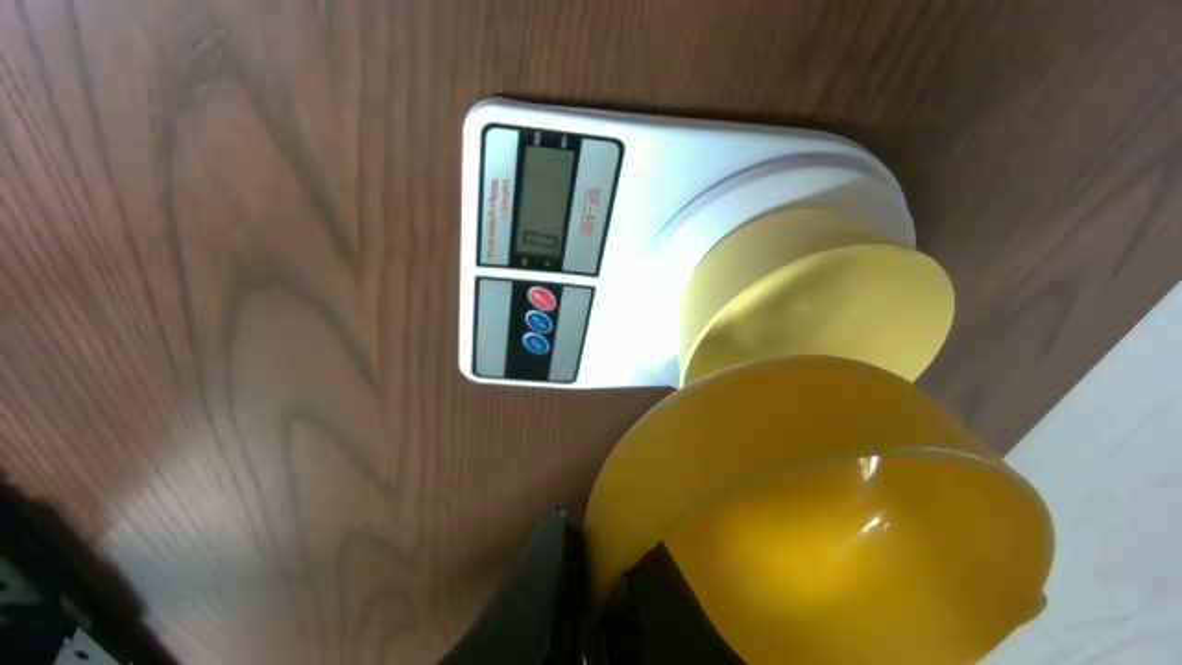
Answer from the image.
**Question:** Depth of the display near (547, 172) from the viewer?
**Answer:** Estimated at 24 cm.

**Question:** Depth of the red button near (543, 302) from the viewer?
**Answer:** Estimated at 29 cm.

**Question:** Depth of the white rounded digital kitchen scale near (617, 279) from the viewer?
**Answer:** Estimated at 28 cm.

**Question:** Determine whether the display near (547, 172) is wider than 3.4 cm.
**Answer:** No

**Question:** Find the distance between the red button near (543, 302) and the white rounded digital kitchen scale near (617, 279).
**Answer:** About 4 cm apart.

